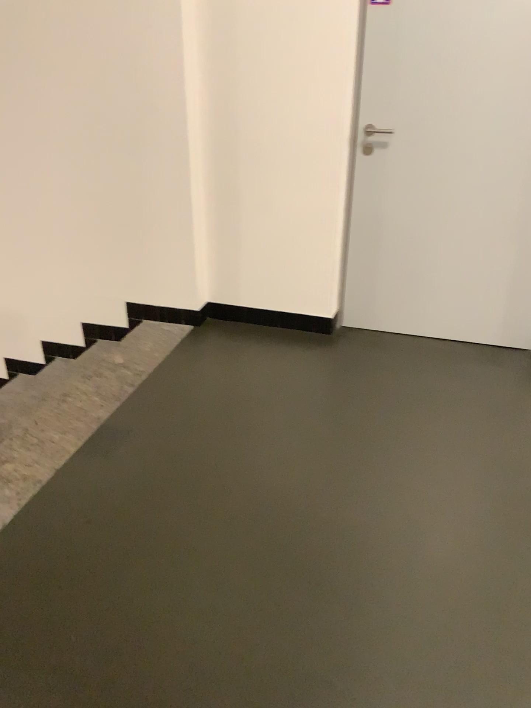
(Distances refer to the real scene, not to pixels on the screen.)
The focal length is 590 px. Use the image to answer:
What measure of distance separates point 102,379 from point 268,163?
129cm

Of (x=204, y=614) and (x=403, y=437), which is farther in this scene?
(x=403, y=437)

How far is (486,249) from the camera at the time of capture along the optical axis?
9.28ft

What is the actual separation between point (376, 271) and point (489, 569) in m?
1.68

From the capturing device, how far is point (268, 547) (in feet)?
5.96

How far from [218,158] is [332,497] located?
1763 mm

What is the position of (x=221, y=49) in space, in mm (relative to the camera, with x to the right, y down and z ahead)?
(-195, -1343, 2672)

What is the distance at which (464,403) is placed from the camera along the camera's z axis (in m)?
2.55

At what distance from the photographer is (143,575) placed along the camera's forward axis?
5.61 ft

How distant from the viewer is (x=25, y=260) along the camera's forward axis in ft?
11.0

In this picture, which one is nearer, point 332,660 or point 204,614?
point 332,660

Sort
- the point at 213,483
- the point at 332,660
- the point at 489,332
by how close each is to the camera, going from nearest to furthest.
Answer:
the point at 332,660, the point at 213,483, the point at 489,332

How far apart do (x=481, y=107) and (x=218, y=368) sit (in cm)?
165

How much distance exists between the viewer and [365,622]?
62.3 inches

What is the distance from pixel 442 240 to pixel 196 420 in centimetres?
148

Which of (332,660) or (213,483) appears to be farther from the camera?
(213,483)

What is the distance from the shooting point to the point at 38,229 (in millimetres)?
3236

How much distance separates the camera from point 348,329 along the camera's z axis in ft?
10.5

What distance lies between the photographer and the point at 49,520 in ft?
6.24

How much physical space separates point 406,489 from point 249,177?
1678mm

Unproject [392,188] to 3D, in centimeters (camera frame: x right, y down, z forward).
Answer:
(62, -76, 284)

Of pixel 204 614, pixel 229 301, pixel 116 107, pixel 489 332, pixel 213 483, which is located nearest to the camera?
pixel 204 614

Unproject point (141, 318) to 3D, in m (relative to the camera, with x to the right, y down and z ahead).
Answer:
(-0.70, -0.16, 3.34)
